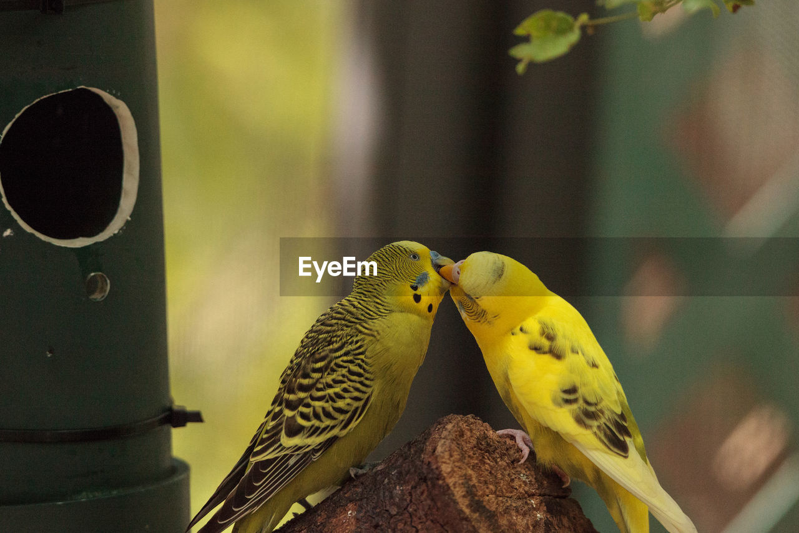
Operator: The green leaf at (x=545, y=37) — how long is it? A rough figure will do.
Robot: 0.02 m
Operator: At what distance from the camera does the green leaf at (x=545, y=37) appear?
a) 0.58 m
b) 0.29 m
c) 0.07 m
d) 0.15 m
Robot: b
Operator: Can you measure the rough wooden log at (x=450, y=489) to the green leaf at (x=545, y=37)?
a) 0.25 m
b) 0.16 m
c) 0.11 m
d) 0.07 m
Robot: b
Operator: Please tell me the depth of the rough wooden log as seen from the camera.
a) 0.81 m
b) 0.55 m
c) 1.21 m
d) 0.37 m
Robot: d
